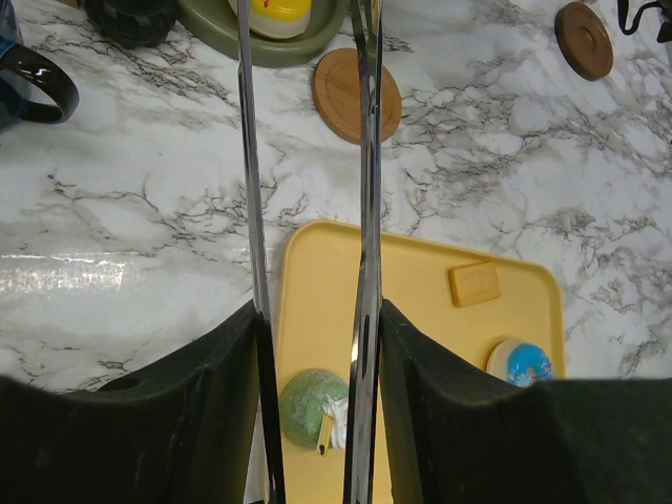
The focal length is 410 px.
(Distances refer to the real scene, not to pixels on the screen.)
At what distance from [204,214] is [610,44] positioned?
0.626m

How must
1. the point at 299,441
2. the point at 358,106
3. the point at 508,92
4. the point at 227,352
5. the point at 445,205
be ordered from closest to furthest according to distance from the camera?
the point at 227,352 < the point at 299,441 < the point at 358,106 < the point at 445,205 < the point at 508,92

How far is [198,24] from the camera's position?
11.97 inches

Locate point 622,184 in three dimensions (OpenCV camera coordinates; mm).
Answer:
(385, -99, 552)

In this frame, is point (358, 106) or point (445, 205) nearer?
point (358, 106)

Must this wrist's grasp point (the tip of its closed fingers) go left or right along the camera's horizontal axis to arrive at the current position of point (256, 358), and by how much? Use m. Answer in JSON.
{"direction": "left", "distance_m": 0.019}

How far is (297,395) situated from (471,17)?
45.3cm

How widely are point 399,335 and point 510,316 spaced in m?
0.343

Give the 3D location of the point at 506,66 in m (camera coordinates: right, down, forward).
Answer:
(0.198, -0.224, 0.481)

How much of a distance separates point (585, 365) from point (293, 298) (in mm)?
351

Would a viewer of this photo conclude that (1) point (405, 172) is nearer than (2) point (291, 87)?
No

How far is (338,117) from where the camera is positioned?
0.351 metres

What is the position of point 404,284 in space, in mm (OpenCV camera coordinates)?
(57, 23, 356)

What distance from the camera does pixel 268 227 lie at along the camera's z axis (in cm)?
31.3

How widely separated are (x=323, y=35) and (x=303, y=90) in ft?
0.172

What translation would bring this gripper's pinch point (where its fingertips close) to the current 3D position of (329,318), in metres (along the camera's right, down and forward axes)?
(-0.001, 0.029, 0.170)

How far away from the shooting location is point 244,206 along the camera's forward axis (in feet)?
1.006

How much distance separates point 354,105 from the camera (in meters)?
0.361

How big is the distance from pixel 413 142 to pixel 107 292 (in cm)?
28.8

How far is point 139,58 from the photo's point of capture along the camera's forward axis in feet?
0.950

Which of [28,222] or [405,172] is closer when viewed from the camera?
[28,222]

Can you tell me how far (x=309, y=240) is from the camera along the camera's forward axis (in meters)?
0.322

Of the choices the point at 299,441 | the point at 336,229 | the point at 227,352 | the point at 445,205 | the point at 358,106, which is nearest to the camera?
the point at 227,352

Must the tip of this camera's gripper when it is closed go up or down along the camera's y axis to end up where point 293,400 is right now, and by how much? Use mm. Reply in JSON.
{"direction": "down", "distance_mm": 79}

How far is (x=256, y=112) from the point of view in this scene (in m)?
0.324

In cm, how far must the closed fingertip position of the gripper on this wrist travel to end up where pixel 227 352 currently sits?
5.7

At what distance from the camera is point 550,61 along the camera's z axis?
0.525 metres
